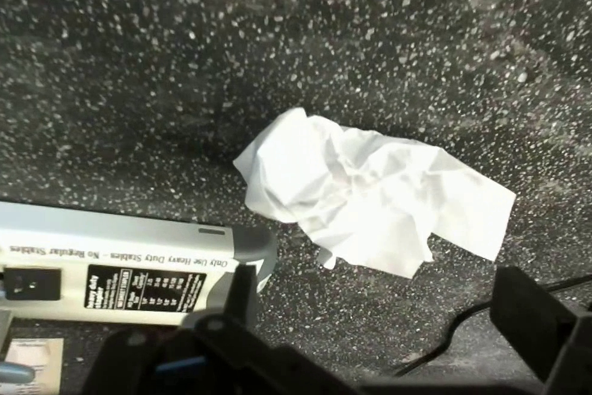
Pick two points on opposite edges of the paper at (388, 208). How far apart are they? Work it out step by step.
Physical size ≈ 13.9 cm
Opposite edges: (235, 165), (502, 240)
Size in pixels = √((502 − 235)² + (240 − 165)²) = 277 px
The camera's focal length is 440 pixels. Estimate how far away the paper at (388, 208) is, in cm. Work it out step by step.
Distance = focal length × physical size / size in pixels = 440 × 13.9 / 277 = 22.1 cm
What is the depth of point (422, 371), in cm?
48.6
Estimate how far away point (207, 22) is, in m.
0.17
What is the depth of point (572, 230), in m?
0.34
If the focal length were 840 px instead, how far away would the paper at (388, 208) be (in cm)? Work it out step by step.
Distance = focal length × physical size / size in pixels = 840 × 13.9 / 277 = 42.2 cm
